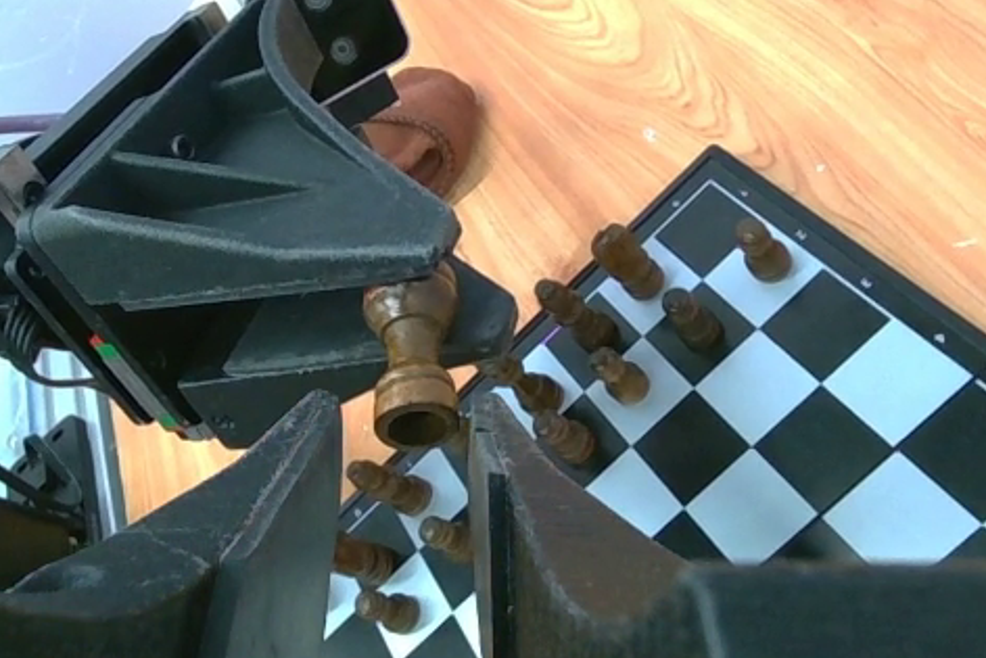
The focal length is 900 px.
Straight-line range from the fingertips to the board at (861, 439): 0.202 m.
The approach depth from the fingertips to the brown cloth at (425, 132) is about 0.278 m.
